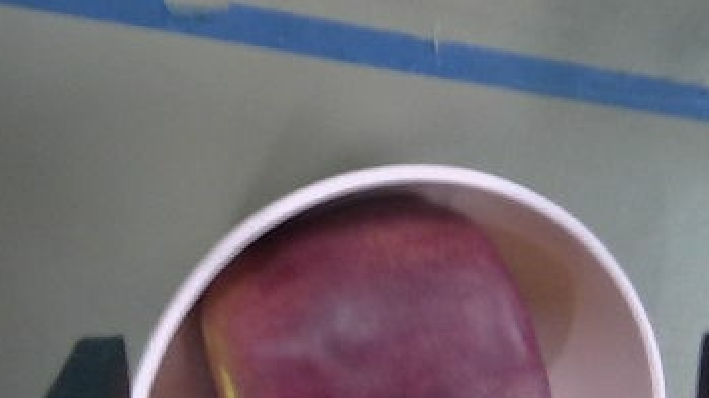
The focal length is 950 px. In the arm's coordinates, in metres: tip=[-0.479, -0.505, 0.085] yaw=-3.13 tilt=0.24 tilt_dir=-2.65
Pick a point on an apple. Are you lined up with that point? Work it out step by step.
Apple: pixel (372, 350)
Going straight down, the gripper lands at: (366, 316)
Gap right in the image ≈ 0.001 m
Gap up in the image ≈ -0.006 m
Image right, in the arm's axes = (cos(yaw), sin(yaw)) = (cos(-3.13), sin(-3.13)) = (-1.000, -0.012)
Image up, in the arm's axes = (-sin(yaw), cos(yaw)) = (0.012, -1.000)
Move = gap right × image right + gap up × image up = 0.001 × (-1.000, -0.012) + (-0.006) × (0.012, -1.000) = (-0.001, 0.006) m
Goal = tip + move = (-0.479, -0.505) + (-0.001, 0.006) = (-0.480, -0.499) m
Distance to move = √((-0.001)² + 0.006²) = 0.006 m
Lined up (within 0.02 m)? 0.006 < 0.02, so yes
